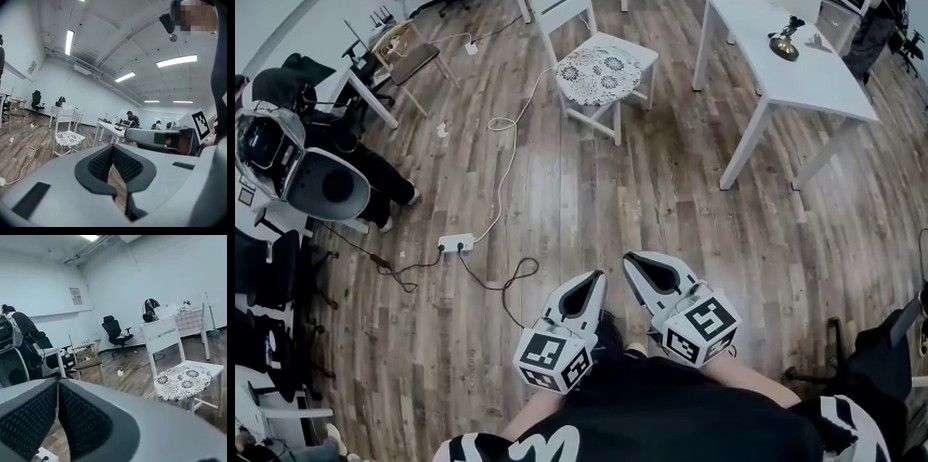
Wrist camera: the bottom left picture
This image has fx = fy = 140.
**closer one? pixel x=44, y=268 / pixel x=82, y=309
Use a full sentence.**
Of pixel x=44, y=268 and pixel x=82, y=309, the one in front from the camera's view is pixel x=44, y=268.

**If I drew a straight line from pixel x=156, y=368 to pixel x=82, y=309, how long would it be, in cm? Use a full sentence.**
In the real scene, pixel x=156, y=368 and pixel x=82, y=309 are separated by 269 cm, point to point.

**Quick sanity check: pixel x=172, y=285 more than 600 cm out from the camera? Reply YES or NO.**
NO.

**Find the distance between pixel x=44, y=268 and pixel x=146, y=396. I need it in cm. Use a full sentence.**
The straight-line distance between pixel x=44, y=268 and pixel x=146, y=396 is 354 cm.

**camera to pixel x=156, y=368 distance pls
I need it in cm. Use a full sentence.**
The camera is separated from pixel x=156, y=368 by 262 cm.

